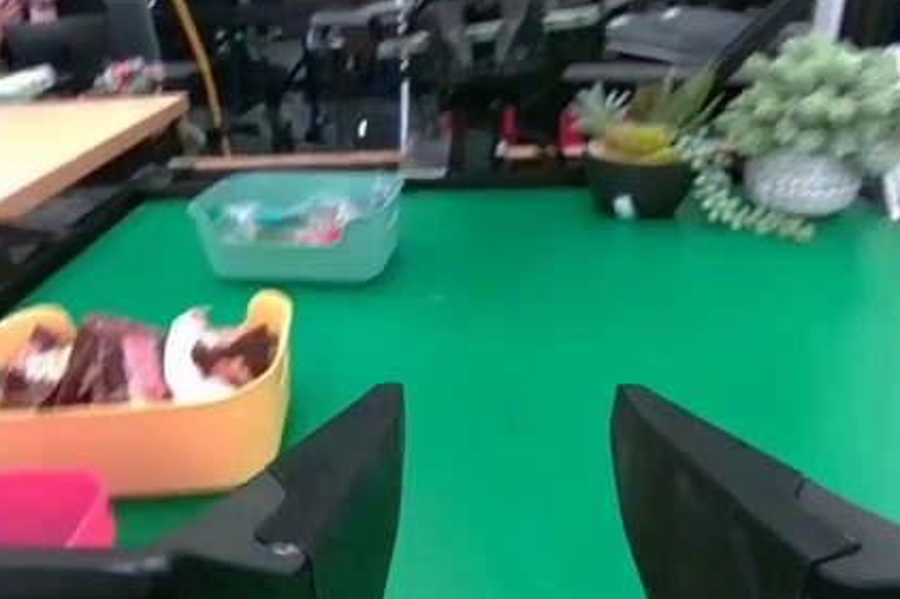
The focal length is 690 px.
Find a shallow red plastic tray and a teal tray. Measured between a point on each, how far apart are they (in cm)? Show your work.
Shallow red plastic tray: at (30, 510), depth ≈ 24.5 cm
Teal tray: at (348, 261), depth ≈ 50.5 cm
Gap across the image ≈ 13.3 cm
Depth gap = 50.5 − 24.5 = 26.0 cm
Total distance = √(gap across the image² + depth gap²) = √(13.3² + 26.0²) = 29.2 cm
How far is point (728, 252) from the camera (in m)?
0.544
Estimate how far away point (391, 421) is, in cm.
8.9
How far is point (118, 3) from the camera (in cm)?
238.0
